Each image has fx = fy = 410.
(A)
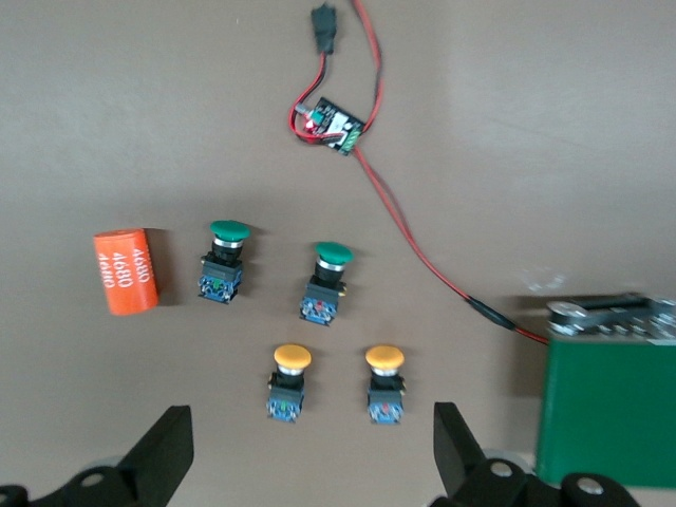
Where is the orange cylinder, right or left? left
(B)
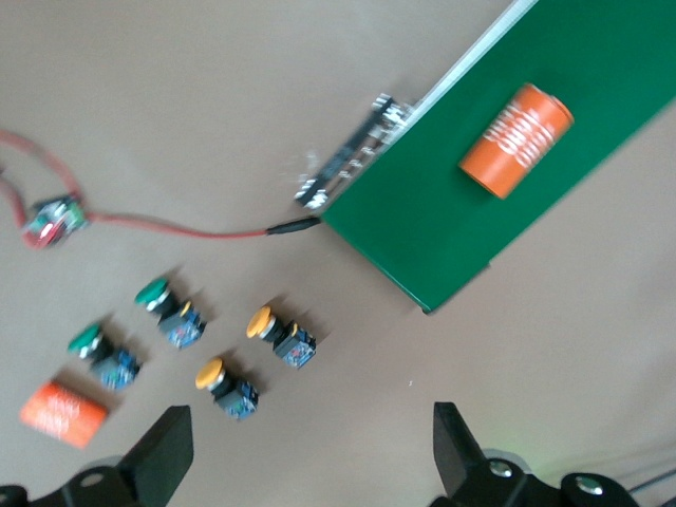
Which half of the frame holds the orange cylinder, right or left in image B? right
